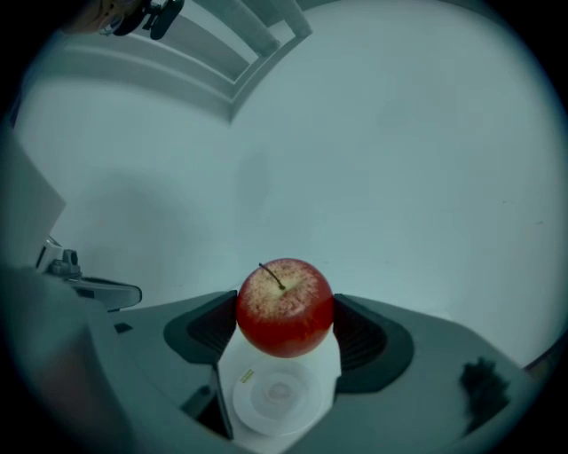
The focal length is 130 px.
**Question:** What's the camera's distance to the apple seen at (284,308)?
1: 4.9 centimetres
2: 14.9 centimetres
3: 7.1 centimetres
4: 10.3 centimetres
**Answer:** 3: 7.1 centimetres

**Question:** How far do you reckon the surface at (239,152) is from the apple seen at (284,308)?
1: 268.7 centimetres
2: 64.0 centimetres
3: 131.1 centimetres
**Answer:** 2: 64.0 centimetres

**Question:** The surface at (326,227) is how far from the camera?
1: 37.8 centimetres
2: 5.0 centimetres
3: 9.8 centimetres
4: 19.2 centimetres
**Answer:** 1: 37.8 centimetres

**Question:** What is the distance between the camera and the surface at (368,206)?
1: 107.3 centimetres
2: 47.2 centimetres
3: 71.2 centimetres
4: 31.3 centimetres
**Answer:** 4: 31.3 centimetres

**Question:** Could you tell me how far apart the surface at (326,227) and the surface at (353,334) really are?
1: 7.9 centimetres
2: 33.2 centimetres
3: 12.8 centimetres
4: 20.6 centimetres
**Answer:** 2: 33.2 centimetres

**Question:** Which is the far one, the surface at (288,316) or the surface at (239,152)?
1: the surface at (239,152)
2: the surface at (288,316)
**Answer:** 1: the surface at (239,152)

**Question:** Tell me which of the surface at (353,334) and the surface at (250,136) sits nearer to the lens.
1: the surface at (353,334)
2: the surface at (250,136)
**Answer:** 1: the surface at (353,334)

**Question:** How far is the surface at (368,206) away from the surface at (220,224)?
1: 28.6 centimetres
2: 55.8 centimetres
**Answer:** 2: 55.8 centimetres

